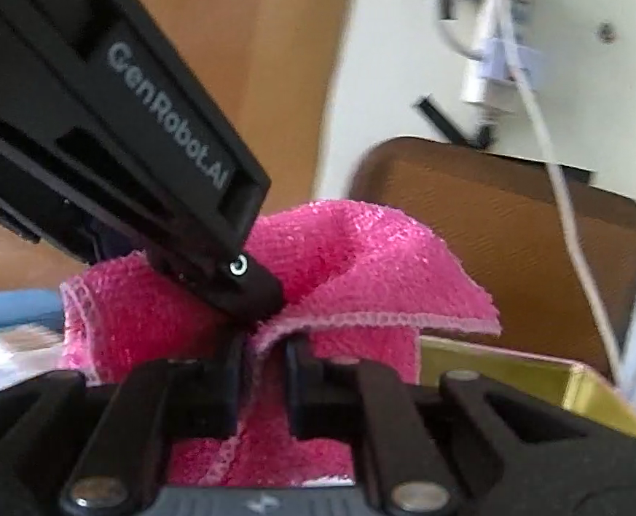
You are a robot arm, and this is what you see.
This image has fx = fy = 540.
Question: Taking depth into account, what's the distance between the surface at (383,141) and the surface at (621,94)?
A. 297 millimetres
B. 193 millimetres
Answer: A

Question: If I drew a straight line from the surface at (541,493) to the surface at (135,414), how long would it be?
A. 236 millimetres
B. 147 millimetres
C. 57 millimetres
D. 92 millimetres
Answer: C

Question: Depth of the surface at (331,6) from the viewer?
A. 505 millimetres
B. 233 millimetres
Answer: A

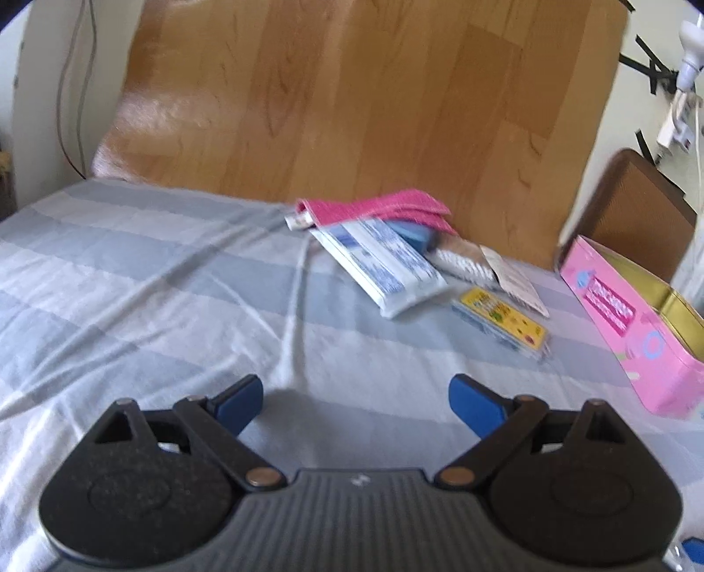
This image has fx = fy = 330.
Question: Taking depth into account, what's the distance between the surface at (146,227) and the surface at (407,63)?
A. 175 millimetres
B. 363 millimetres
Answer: B

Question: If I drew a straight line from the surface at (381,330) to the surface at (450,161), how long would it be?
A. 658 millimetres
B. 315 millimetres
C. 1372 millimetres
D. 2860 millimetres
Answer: B

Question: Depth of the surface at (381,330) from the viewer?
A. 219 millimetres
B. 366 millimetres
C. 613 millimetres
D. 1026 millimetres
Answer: A

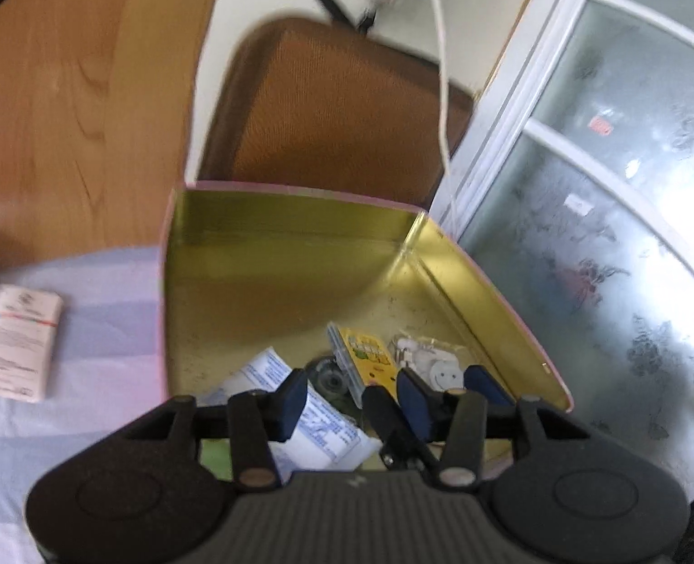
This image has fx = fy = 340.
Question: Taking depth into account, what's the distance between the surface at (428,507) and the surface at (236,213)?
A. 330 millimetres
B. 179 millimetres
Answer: A

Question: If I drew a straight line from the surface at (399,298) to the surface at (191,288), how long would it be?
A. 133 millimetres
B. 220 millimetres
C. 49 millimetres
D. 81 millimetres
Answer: B

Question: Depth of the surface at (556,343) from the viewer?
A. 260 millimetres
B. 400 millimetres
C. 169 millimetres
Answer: B

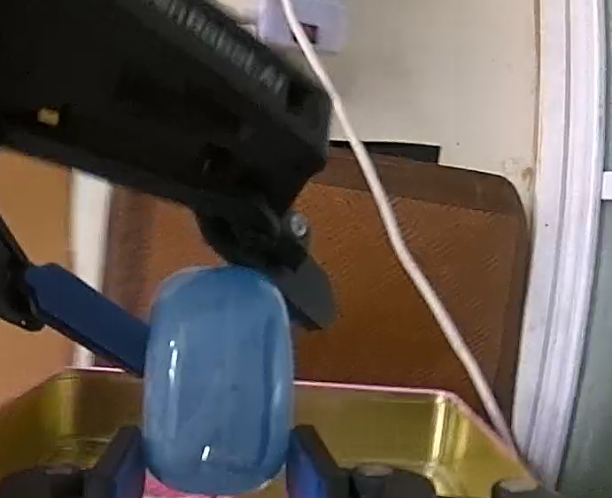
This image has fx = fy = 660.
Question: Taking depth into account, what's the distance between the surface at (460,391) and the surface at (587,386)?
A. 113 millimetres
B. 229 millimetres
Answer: A

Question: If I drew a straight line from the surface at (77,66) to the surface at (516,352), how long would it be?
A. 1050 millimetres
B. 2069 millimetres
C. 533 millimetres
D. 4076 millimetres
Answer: C

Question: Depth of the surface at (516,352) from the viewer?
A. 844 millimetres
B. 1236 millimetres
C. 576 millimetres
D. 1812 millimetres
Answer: C

